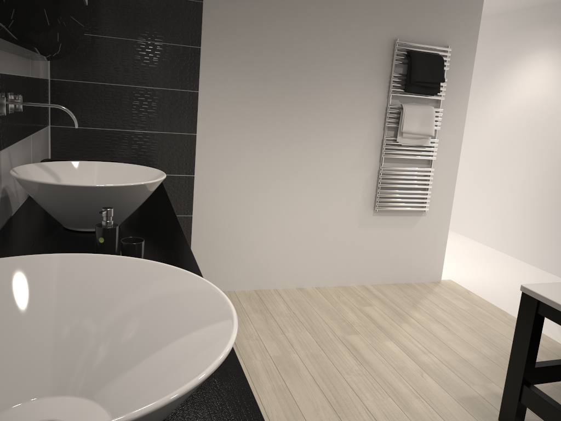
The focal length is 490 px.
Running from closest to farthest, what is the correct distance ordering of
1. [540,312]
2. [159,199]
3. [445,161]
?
[540,312]
[159,199]
[445,161]

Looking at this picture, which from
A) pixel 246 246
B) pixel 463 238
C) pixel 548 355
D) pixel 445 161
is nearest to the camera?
pixel 548 355

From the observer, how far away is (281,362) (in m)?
2.64

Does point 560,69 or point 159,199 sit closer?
point 159,199

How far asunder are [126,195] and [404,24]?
8.63 feet

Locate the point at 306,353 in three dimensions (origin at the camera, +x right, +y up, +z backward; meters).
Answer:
(0.15, -0.90, -2.75)

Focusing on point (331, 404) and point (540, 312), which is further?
point (331, 404)

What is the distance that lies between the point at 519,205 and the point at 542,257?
577 millimetres

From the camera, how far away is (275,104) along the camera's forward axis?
3371mm

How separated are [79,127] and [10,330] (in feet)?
7.86

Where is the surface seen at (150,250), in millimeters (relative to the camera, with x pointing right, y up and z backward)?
(-450, -193, -1681)

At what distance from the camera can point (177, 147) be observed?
10.6ft

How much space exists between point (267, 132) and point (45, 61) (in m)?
1.43

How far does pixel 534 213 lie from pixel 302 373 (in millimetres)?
3385

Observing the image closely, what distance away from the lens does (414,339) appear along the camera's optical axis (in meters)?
3.03

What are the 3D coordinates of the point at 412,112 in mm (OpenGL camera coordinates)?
(985, 613, -3615)

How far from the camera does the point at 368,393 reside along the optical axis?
2416 millimetres

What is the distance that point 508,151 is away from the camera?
203 inches

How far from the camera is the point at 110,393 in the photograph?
2.68 ft

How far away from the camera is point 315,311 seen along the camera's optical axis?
3.32 m

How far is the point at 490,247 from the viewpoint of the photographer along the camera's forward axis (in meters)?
5.38

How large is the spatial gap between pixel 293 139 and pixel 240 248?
0.87 meters

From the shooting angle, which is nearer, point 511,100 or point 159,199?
point 159,199
